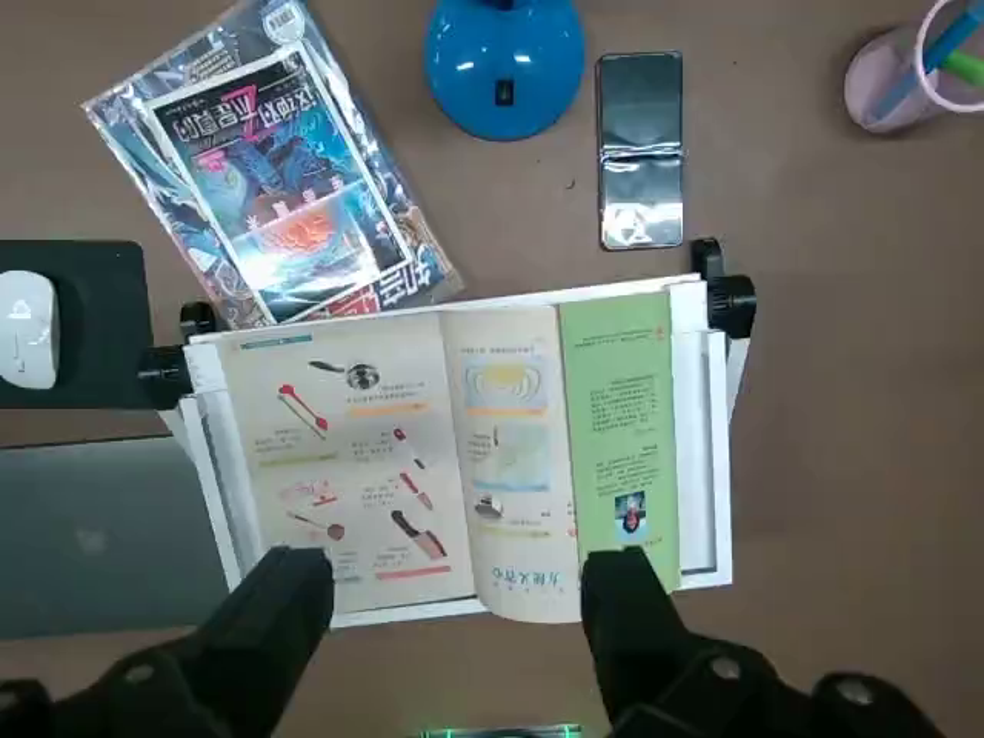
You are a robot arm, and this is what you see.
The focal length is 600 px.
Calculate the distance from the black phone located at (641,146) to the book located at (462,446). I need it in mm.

312 mm.

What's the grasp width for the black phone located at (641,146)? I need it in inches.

3.0 in.

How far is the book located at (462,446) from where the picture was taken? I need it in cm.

45.4 cm.

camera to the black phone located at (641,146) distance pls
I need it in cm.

53.0 cm.

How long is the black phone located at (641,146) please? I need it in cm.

16.7 cm.

